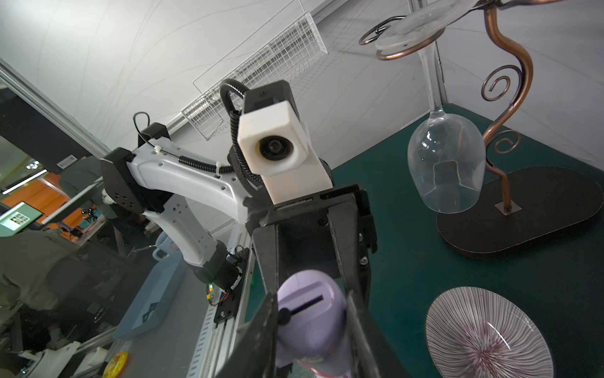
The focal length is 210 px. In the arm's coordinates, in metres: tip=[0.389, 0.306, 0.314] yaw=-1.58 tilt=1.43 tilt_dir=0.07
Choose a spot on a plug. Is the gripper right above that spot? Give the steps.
Plug: at (308, 289)
Where the gripper would land: (310, 305)
Error right in the image ≈ 0.001 m
Error up in the image ≈ 0.006 m
Image right, in the arm's axes = (cos(yaw), sin(yaw)) = (cos(-1.58), sin(-1.58)) = (-0.009, -1.000)
Image up, in the arm's axes = (-sin(yaw), cos(yaw)) = (1.000, -0.009)
Move = error right × image right + error up × image up = 0.001 × (-0.009, -1.000) + 0.006 × (1.000, -0.009) = (0.006, -0.001) m
Target = tip + move = (0.389, 0.306) + (0.006, -0.001) = (0.395, 0.305) m
Length of the move = √(0.006² + (-0.001)²) = 0.006 m
Lined up (within 0.02 m)? 0.006 < 0.02, so yes
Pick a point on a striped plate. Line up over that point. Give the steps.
Striped plate: at (484, 336)
Where the gripper would land: (310, 305)
Error right in the image ≈ 0.102 m
Error up in the image ≈ 0.067 m, after correcting for the viewing angle (in raw pixels, the point is below the landing spot)
Image right, in the arm's axes = (cos(yaw), sin(yaw)) = (cos(-1.58), sin(-1.58)) = (-0.009, -1.000)
Image up, in the arm's axes = (-sin(yaw), cos(yaw)) = (1.000, -0.009)
Move = error right × image right + error up × image up = 0.102 × (-0.009, -1.000) + 0.067 × (1.000, -0.009) = (0.066, -0.103) m
Target = tip + move = (0.389, 0.306) + (0.066, -0.103) = (0.455, 0.203) m
Length of the move = √(0.066² + (-0.103)²) = 0.122 m
Lined up before the move (within 0.02 m)? 0.122 ≥ 0.02, so no
